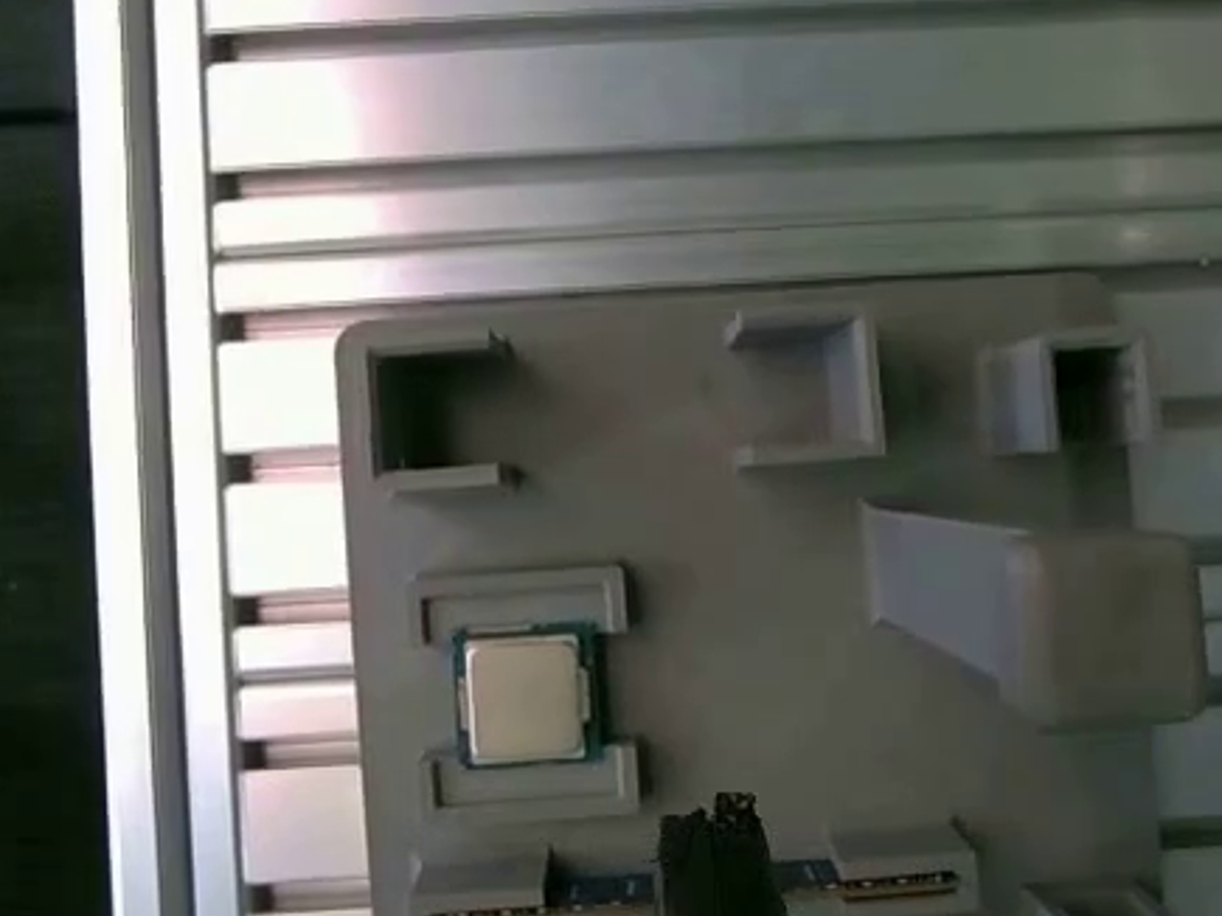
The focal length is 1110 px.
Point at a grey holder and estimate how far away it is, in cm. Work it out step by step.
Position in the image: (1080, 622)
Endpoints: (1021, 711), (1040, 532)
Size in the image = √((1040 - 1021)² + (711 - 532)²) = 180 px
Actual size ≈ 2.8 cm
Depth = focal length · actual size / size in the image = 1110 · 2.8 / 180 = 17.3 cm
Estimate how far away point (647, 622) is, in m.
0.305
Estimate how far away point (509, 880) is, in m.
0.285
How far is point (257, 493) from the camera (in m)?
0.311
